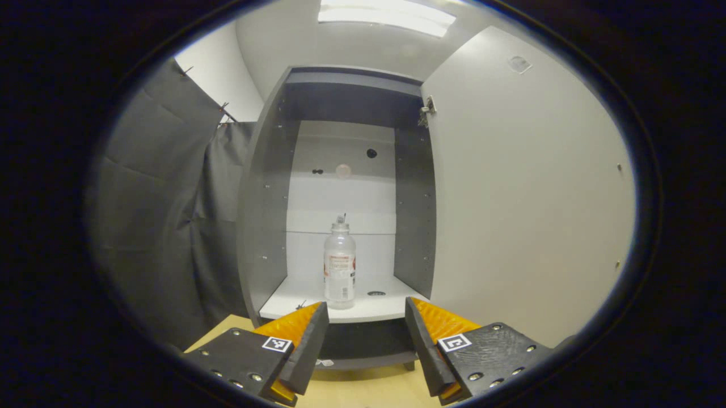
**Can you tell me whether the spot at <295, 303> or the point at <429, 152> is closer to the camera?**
spot at <295, 303>

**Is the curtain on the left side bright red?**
No

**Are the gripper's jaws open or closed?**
Open

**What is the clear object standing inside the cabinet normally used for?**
Holding drinks or liquids

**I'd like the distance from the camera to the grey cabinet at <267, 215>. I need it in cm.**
37.2

